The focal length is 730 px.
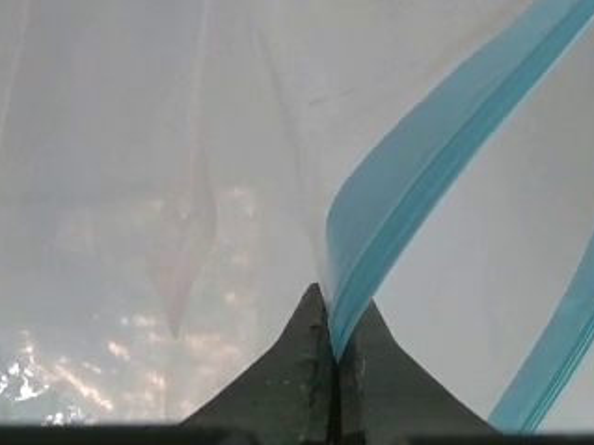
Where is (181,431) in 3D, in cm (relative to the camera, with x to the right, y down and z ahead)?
(-0.6, 1.0, 3.6)

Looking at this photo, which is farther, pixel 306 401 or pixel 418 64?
pixel 418 64

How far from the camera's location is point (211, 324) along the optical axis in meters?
0.370

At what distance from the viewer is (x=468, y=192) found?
0.377 m

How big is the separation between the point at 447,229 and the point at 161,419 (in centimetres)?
17.8

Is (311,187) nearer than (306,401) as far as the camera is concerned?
No

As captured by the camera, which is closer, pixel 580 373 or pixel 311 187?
pixel 311 187

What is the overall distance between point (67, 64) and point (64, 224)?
2.86 inches

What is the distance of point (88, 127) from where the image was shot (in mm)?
329

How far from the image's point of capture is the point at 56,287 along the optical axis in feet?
1.143

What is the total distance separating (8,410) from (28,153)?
0.420ft

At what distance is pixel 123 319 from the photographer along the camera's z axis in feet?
1.181

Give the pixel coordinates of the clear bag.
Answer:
(174,40)

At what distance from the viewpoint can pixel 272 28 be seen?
0.331 meters

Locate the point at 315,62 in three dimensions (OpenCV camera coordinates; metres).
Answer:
(0.009, -0.075, 0.339)

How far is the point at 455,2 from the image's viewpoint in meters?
0.342

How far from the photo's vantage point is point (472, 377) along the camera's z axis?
414 millimetres

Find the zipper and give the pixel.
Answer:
[479,95]

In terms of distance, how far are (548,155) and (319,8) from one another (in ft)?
0.478
